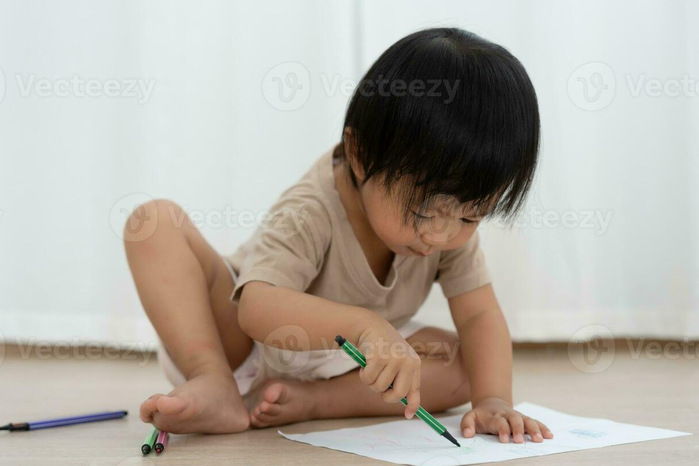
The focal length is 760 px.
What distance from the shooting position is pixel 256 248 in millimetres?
873

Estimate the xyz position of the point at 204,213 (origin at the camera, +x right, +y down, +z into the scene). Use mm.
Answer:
(-308, -41, 1599)

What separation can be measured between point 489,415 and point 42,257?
1.14 metres

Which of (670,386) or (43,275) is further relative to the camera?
(43,275)

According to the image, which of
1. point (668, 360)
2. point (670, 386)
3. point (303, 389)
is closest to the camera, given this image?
point (303, 389)

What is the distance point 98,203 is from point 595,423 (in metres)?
1.14

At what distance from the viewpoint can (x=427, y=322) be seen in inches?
63.1

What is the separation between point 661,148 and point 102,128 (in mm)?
1181

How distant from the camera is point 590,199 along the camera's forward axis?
5.26 ft

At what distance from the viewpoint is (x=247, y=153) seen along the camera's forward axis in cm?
160

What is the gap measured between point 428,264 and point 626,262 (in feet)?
2.56

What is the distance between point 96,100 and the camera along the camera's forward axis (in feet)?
5.27

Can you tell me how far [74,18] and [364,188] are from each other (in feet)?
3.42

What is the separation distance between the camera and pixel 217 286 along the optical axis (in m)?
0.96

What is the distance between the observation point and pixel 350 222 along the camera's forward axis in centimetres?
93

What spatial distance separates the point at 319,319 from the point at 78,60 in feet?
3.62

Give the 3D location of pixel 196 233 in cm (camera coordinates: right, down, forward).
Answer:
(-19, 0, 96)

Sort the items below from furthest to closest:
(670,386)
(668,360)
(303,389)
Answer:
1. (668,360)
2. (670,386)
3. (303,389)

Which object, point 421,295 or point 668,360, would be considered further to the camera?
point 668,360

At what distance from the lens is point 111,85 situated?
1.61m

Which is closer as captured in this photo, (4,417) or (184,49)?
(4,417)

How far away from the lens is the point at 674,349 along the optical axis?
1612mm

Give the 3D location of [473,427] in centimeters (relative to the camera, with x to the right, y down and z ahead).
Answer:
(13, 20, 80)
